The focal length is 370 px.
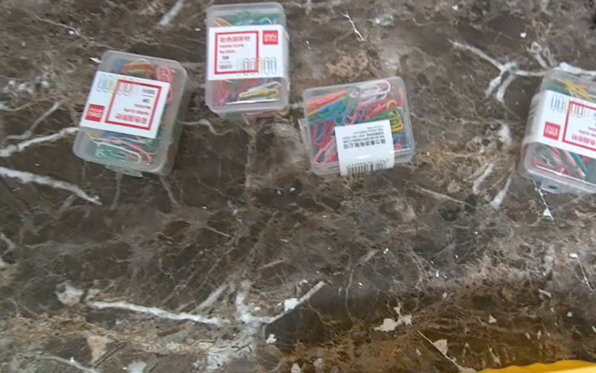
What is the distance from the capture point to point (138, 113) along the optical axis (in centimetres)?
25.6

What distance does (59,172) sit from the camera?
285mm

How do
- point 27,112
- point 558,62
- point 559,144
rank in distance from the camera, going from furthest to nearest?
point 27,112, point 558,62, point 559,144

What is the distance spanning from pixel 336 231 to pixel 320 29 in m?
0.142

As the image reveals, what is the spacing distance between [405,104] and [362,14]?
0.087 metres

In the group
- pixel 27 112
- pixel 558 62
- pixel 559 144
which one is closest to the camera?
pixel 559 144

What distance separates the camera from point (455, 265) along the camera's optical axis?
225 millimetres

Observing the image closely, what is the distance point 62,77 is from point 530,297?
35.2 centimetres

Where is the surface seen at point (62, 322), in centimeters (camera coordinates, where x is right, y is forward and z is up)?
(-14.1, 26.1, -8.0)

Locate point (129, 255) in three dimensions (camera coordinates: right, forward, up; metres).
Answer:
(-0.104, 0.263, -0.042)

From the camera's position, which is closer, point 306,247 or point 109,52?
point 306,247

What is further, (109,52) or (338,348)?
(109,52)

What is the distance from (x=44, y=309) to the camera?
0.868ft

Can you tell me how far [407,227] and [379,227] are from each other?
1.9 cm

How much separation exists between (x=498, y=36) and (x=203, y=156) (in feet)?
0.755

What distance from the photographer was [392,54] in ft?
0.871

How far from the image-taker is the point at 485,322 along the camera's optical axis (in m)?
0.213

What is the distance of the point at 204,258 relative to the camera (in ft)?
0.835

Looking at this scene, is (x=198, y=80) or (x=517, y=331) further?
(x=198, y=80)

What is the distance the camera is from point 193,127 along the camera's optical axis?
0.908ft

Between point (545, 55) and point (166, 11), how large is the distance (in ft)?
0.929

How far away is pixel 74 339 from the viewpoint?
25.7 centimetres

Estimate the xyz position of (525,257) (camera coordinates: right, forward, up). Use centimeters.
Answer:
(15.2, 21.7, -4.4)
